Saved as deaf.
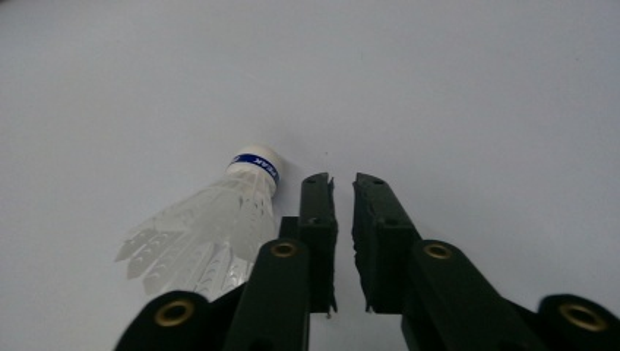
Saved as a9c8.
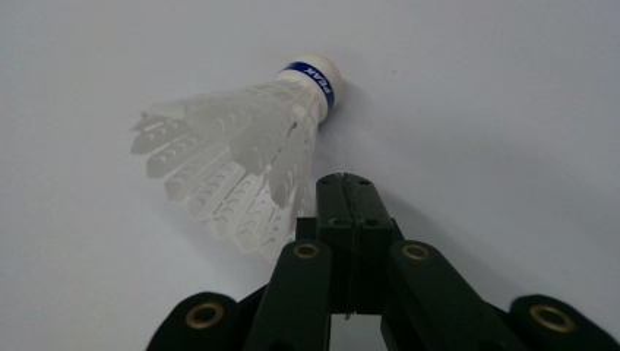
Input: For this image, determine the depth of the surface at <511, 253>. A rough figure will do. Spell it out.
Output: eleven centimetres
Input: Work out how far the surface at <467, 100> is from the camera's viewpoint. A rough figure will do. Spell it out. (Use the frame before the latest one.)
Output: nineteen centimetres
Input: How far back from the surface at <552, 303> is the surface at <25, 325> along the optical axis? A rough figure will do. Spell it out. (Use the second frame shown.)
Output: seven centimetres
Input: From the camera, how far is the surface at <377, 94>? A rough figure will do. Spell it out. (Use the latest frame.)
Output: fourteen centimetres
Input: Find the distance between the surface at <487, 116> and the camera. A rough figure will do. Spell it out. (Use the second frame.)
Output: thirteen centimetres
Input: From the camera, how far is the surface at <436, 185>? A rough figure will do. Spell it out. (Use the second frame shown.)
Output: twelve centimetres
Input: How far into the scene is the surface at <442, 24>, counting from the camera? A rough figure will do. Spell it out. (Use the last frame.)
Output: fifteen centimetres
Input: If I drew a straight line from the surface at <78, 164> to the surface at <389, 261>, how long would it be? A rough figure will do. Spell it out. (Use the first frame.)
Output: nineteen centimetres
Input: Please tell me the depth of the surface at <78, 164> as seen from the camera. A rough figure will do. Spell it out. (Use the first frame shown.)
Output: eighteen centimetres
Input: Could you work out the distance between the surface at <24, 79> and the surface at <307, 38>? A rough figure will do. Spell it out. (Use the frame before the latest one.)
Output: twenty centimetres
